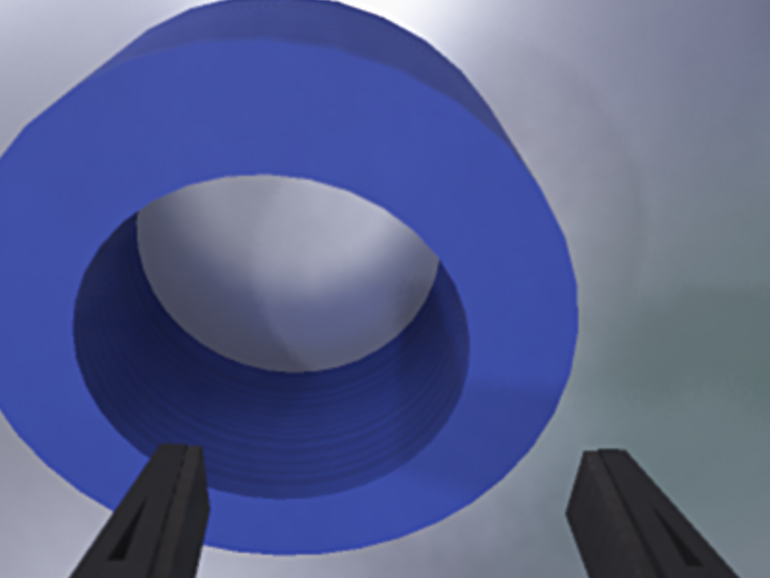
the roll of tape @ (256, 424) depth value (inches) = 6.7
remaining end effector advance to point (393, 22) (inches) = 2.7
end effector to point (471, 524) axial (inches) = 2.9
the roll of tape lateral offset from the gripper axis (inches; positive means right) = -1.2
point (471, 524) lateral offset from jaws (inches; count right as positive) = 1.4
